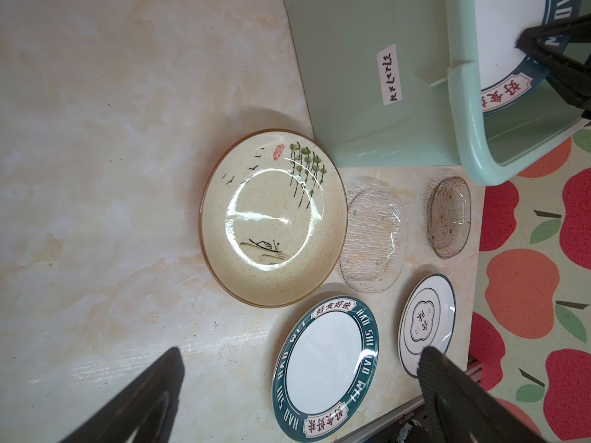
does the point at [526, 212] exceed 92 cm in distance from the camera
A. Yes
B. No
B.
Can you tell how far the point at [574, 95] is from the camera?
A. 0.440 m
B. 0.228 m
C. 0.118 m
B.
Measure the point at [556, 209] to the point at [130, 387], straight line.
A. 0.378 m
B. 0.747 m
B.
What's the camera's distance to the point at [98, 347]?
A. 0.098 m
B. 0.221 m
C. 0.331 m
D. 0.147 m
B.
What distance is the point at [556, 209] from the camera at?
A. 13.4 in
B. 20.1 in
B.
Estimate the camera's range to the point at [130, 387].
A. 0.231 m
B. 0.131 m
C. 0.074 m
C.
